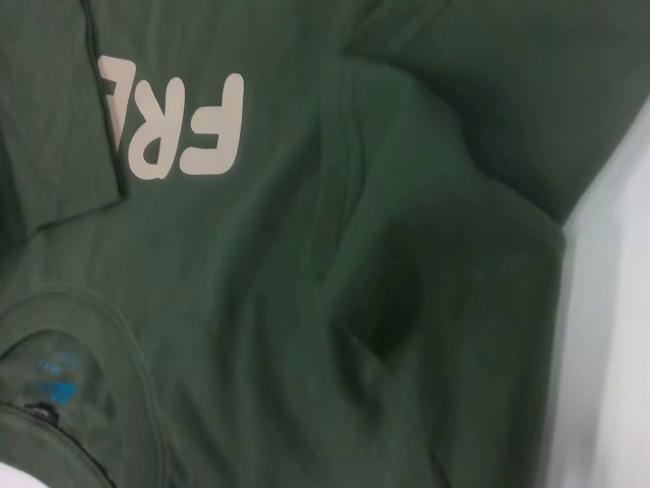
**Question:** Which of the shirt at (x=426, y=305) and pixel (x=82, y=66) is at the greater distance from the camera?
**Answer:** pixel (x=82, y=66)

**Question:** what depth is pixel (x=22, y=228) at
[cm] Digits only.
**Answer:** 35.6

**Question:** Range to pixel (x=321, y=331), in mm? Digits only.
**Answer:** 251

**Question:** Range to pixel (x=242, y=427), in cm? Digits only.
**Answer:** 26.7

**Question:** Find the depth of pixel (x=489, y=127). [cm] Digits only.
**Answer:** 22.9

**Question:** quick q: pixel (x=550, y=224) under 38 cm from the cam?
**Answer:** Yes.

